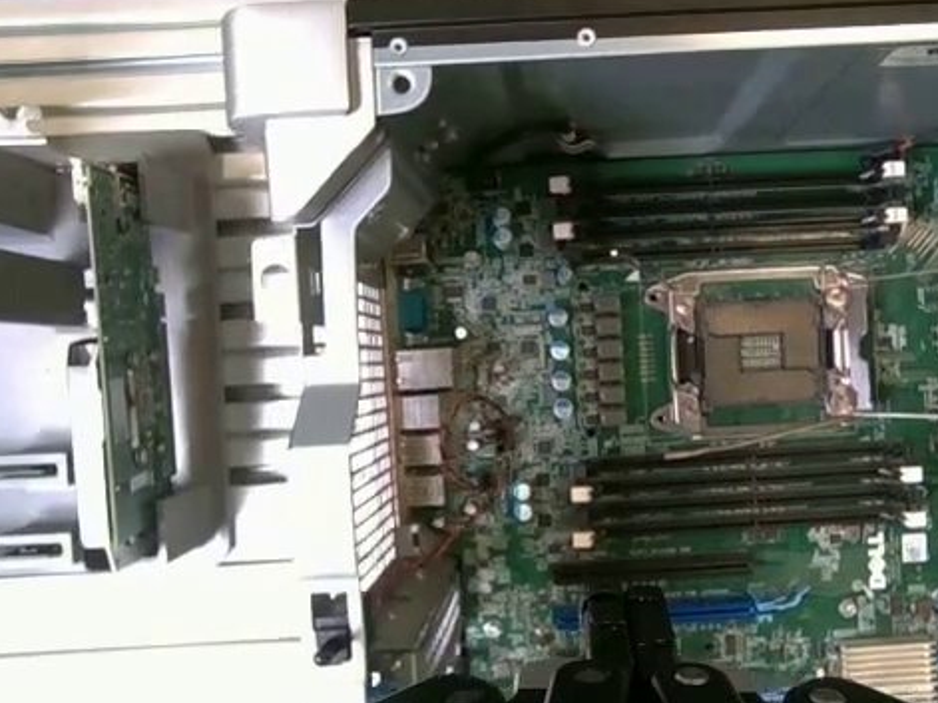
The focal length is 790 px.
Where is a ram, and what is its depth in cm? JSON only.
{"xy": [130, 359], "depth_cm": 31.5}
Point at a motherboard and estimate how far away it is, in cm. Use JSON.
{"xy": [508, 371], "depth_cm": 35.7}
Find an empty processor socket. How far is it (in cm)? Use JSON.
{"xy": [763, 345], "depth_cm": 35.7}
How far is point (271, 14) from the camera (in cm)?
20.7
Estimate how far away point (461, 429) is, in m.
0.359
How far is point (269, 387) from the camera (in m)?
0.377
